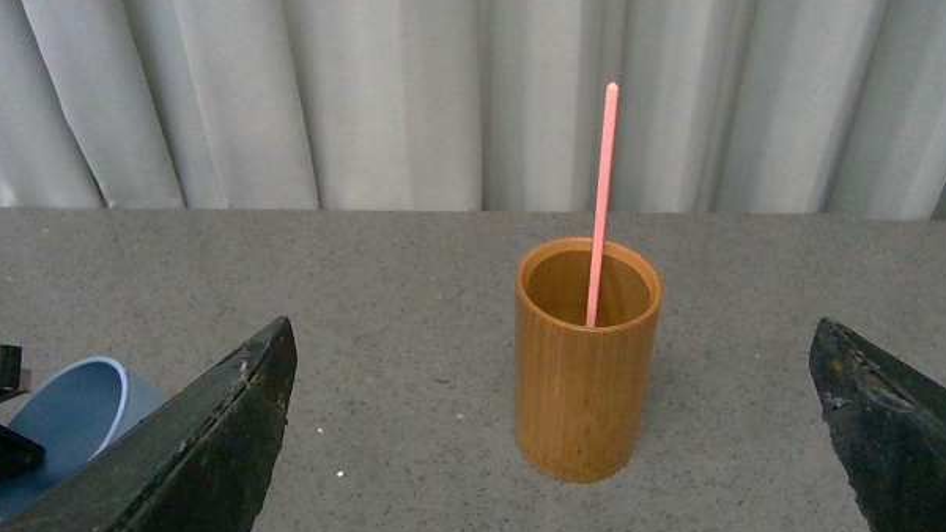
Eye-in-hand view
Operator: State whether the salmon-pink chopstick appears left or right of the gripper. Tell me briefly.
Robot: right
Operator: Along the approach axis only, how far from the fingertips to the salmon-pink chopstick? Tell me briefly.
Robot: 23.7 centimetres more.
